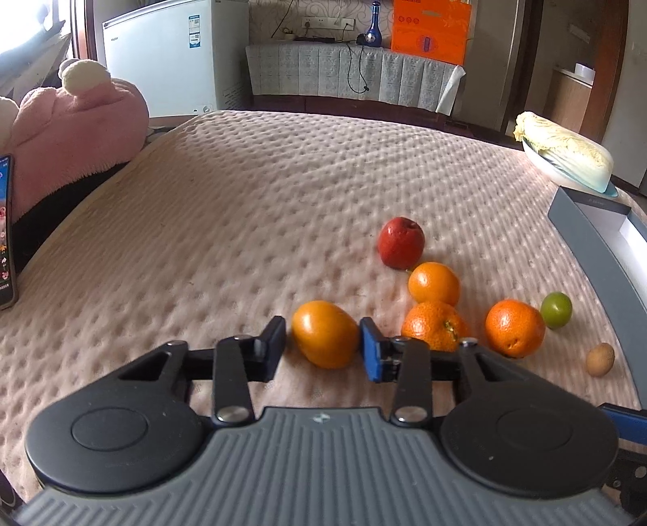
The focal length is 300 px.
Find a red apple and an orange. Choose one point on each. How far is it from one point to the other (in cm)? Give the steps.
Red apple: pixel (401, 248), depth: about 19.9 cm
Orange: pixel (326, 334), depth: about 13.4 cm
Offset in the image plane: about 6.5 cm
Depth offset = 19.9 - 13.4 = 6.5 cm
Distance = sqrt(offset in the image plane^2 + depth offset^2) = sqrt(6.5^2 + 6.5^2) = 9.2 cm
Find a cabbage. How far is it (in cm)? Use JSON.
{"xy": [564, 152], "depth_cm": 34.3}
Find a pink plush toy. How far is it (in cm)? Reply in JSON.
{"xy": [77, 134], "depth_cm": 22.3}
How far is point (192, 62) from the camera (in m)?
1.294
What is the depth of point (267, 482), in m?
0.041
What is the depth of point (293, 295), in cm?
19.1
